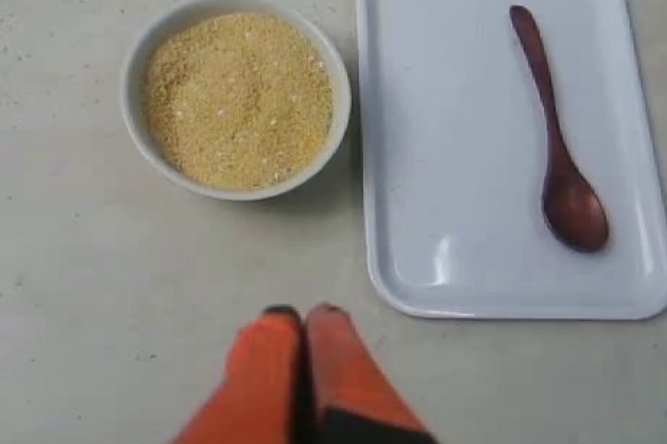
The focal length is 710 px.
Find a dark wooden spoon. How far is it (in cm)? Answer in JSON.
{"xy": [554, 135], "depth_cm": 46.0}
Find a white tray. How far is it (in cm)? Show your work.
Pixel: (446, 142)
Edges: (362, 135), (650, 123)
Apparent size = √((650 - 362)² + (135 - 123)²) = 288 px
Physical size ≈ 19.4 cm
Depth = focal length · physical size / apparent size = 710 · 19.4 / 288 = 47.8 cm
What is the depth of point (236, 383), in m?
0.09
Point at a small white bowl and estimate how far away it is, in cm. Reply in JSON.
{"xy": [135, 70], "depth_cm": 39.5}
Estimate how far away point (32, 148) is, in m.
0.42
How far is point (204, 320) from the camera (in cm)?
40.5
